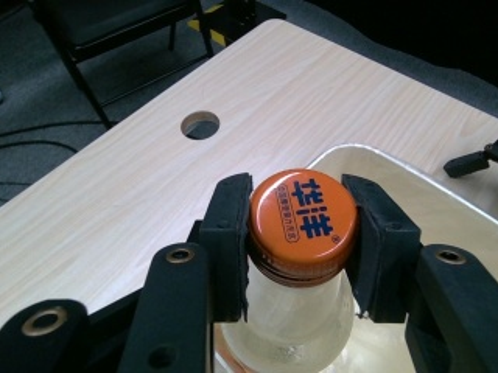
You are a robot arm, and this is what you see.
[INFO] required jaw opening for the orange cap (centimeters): 2.6
